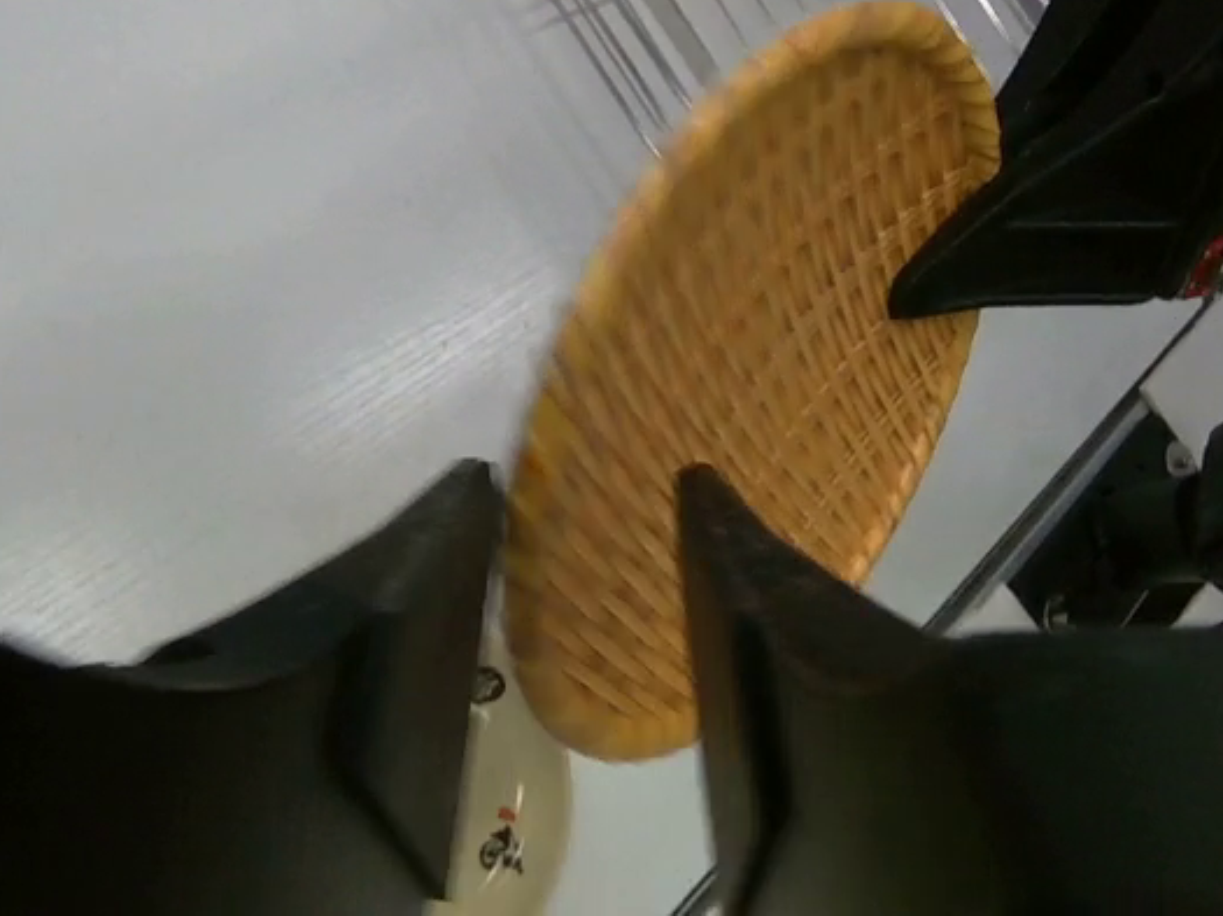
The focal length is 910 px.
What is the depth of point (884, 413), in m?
0.25
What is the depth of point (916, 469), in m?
0.27
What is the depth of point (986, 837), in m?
0.03
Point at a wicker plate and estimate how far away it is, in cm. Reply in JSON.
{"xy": [727, 339], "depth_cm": 18.8}
